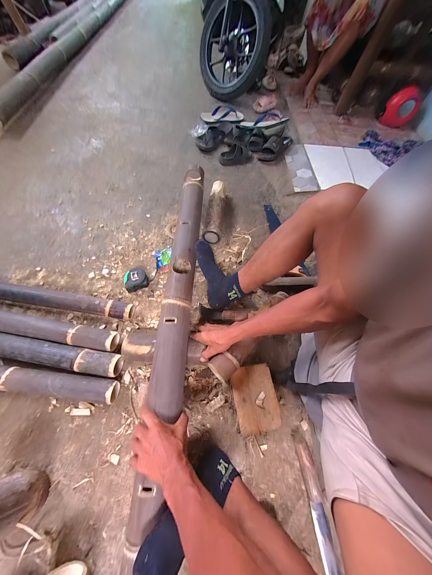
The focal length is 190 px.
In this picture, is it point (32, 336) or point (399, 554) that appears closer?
point (399, 554)

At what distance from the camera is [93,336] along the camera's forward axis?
57.1 centimetres

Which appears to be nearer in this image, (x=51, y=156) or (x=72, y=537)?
(x=72, y=537)

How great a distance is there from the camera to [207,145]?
119.4 cm

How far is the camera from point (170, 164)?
1.249m

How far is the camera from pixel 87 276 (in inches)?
28.16

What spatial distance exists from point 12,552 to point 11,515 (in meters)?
0.139

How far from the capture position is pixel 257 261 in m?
0.531

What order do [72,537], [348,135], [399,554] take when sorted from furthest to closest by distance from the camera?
[348,135]
[72,537]
[399,554]

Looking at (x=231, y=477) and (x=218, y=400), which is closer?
(x=231, y=477)

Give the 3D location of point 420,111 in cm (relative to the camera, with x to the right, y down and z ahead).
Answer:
(116.9, -101.0, 111.2)

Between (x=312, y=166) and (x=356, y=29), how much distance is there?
57.6cm

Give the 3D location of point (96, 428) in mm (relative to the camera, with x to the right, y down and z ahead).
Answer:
(-313, 370, 509)

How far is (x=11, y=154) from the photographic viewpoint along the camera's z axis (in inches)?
41.89

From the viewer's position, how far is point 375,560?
8.83 inches

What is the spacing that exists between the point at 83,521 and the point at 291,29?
2.471m

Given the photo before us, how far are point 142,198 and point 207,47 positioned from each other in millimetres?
1074

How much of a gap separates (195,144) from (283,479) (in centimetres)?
156.1

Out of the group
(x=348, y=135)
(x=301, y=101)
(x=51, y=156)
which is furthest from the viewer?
(x=301, y=101)

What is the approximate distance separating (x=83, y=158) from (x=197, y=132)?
64.6 centimetres

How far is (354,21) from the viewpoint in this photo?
2.815 feet

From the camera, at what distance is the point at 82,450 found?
1.600 ft

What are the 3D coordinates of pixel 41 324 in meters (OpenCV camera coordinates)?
(-0.524, 0.110, 0.585)
